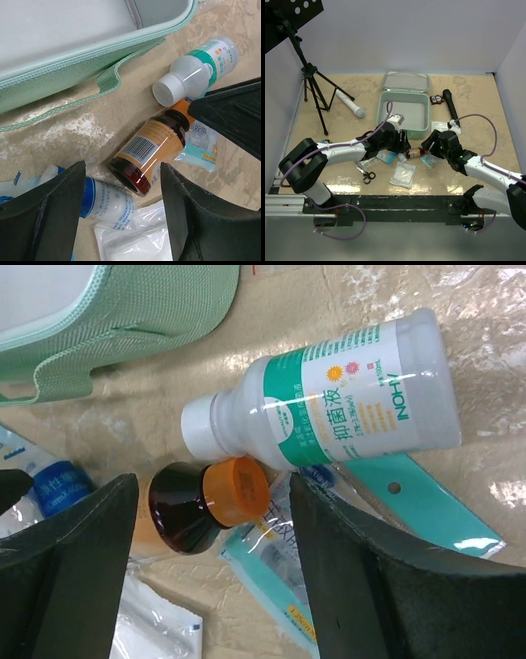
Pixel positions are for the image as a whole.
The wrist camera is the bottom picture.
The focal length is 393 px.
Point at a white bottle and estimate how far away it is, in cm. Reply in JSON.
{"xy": [338, 404], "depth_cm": 12.1}
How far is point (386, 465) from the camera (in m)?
0.156
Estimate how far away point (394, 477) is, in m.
0.155
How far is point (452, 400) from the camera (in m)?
0.108
